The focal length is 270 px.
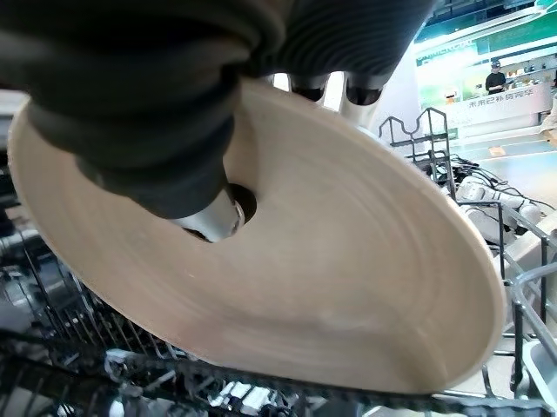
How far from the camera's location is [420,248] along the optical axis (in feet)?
0.317

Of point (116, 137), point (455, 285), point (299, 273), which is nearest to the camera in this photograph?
point (116, 137)

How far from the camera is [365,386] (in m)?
0.143

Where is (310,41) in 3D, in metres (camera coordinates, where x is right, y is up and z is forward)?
(0.010, 0.040, 0.062)

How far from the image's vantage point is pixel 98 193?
11.9 centimetres

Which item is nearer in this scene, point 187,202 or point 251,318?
point 187,202

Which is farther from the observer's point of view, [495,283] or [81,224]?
[81,224]

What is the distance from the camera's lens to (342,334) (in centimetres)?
15.1

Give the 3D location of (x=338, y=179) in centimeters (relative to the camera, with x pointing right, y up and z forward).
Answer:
(2.3, 1.3, 8.7)

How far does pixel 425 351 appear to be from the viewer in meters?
0.121

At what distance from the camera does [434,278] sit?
0.101 meters

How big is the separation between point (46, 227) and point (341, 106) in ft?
0.423

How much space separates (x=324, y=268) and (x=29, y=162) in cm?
12.3

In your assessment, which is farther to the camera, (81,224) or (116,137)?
(81,224)

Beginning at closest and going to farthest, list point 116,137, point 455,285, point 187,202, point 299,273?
point 116,137
point 187,202
point 455,285
point 299,273

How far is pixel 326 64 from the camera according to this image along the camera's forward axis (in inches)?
2.75

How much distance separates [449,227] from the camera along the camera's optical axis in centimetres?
8.1

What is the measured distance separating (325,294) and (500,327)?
2.76 inches

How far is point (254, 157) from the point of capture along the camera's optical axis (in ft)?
0.305

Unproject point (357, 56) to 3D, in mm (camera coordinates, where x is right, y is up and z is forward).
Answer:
(23, 41, 68)

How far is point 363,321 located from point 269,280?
0.169 ft

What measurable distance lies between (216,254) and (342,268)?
0.067 m

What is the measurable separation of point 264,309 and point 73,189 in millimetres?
120
